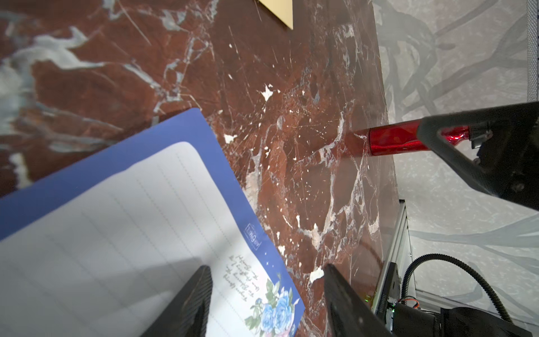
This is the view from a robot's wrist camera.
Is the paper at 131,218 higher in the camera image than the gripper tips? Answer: Yes.
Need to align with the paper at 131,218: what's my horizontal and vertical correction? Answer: Left: 5.6 centimeters and up: 3.6 centimeters.
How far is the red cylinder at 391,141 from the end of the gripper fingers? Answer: 30.3 centimeters.
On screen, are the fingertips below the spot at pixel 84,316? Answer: No.
